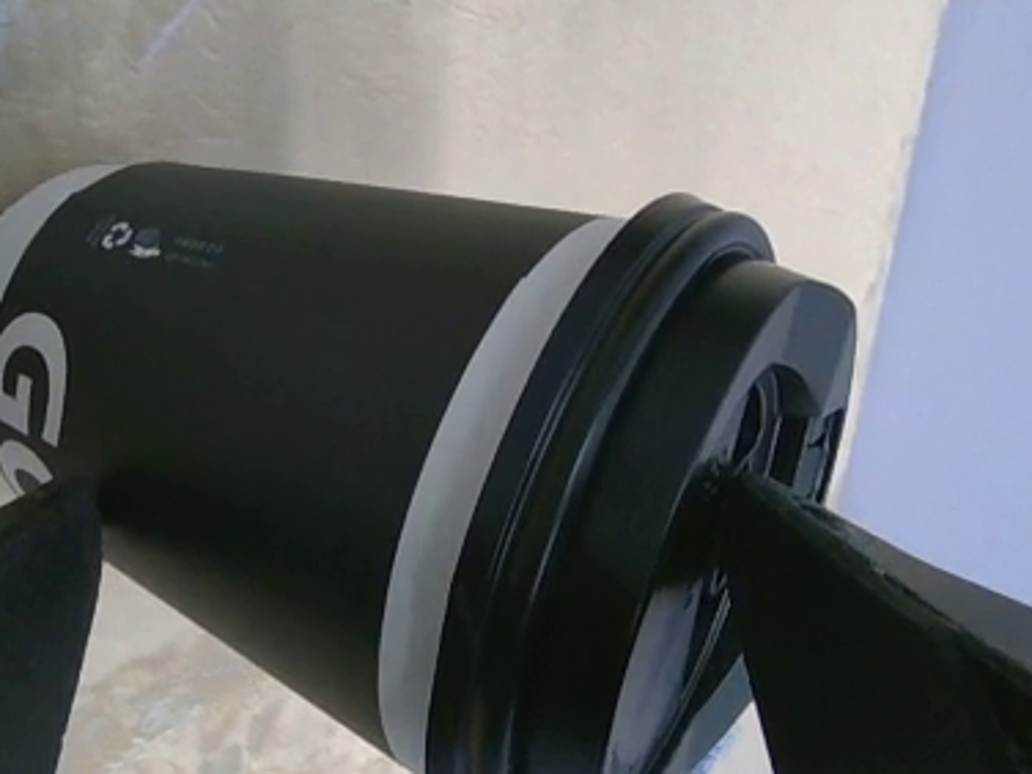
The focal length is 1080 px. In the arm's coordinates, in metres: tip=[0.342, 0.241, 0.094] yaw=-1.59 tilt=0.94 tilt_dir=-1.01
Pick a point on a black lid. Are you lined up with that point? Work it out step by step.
Black lid: pixel (591, 673)
Going straight down, the gripper lands at: (409, 497)
Gap right in the image ≈ -0.020 m, after correcting for the viewing angle (in raw pixels, the point is right of the landing spot)
Gap up in the image ≈ 0.007 m, after correcting for the viewing angle (in raw pixels, the point is below the landing spot)
Image right, in the arm's axes = (cos(yaw), sin(yaw)) = (cos(-1.59), sin(-1.59)) = (-0.019, -1.000)
Image up, in the arm's axes = (-sin(yaw), cos(yaw)) = (1.000, -0.019)
Move = gap right × image right + gap up × image up = -0.020 × (-0.019, -1.000) + 0.007 × (1.000, -0.019) = (0.007, 0.020) m
New position = tip + move = (0.342, 0.241) + (0.007, 0.020) = (0.349, 0.261) m
Length of the move = √(0.007² + 0.020²) = 0.021 m
Lined up (within 0.02 m)? 0.021 ≥ 0.02, so no
